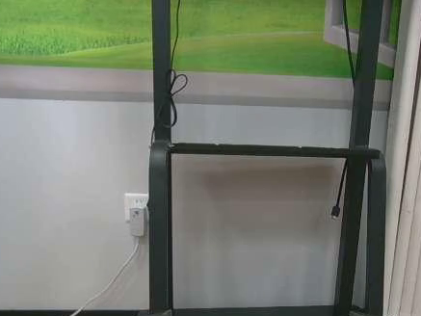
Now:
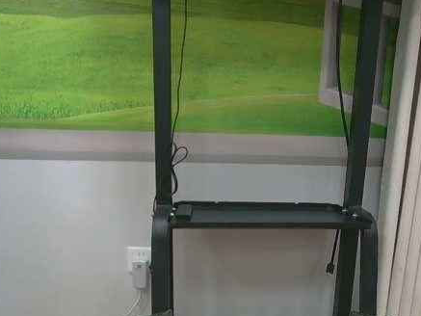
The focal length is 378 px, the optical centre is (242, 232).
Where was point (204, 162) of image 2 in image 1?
[204, 103]
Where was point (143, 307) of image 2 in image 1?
[140, 258]
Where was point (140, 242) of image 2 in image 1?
[137, 188]
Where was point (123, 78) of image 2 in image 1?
[120, 12]
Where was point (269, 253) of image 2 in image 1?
[271, 202]
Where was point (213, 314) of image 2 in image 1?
[213, 267]
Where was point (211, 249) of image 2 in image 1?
[211, 196]
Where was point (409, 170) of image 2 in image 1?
[418, 106]
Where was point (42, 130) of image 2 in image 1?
[36, 67]
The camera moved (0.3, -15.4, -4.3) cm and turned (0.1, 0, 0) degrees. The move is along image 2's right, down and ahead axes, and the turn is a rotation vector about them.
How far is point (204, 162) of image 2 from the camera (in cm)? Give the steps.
Same point in image 1: (204, 103)
Lens distortion: small
With the camera's turn undone = (204, 103) rotated by (-0.1, 0, 0) degrees = (204, 104)
Parallax in y = 104 - 162 = -58 px
Pixels from centre = 104 - 232 = -128 px
Depth = (focal length * move down - pixels from centre * move ahead) / parallax = (378 * (-15.4) - (-128) * (-4.3)) / (-58) = (-5821.2 - 550.4) / (-58) = -6371.6 / (-58) = 109.9 cm
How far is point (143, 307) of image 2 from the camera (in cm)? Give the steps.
Same point in image 1: (140, 258)
Lens distortion: small
With the camera's turn undone = (140, 258) rotated by (-0.1, 0, 0) degrees = (140, 259)
Parallax in y = 259 - 307 = -48 px
Pixels from centre = 259 - 232 = 27 px
Depth = (focal length * move down - pixels from centre * move ahead) / parallax = (378 * (-15.4) - 27 * (-4.3)) / (-48) = (-5821.2 - (-116.1)) / (-48) = -5705.1 / (-48) = 118.9 cm
